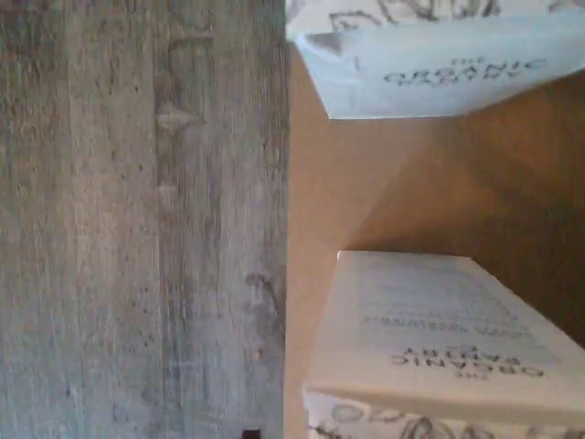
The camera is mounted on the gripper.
Question: Depth of point x=232, y=108 from the viewer?
Answer: approx. 13.6 inches

Question: whether point x=119, y=115 is farther from the viewer than point x=544, y=64
Answer: yes

Question: Need depth of point x=129, y=289 from the camera.
Answer: approx. 14.4 inches

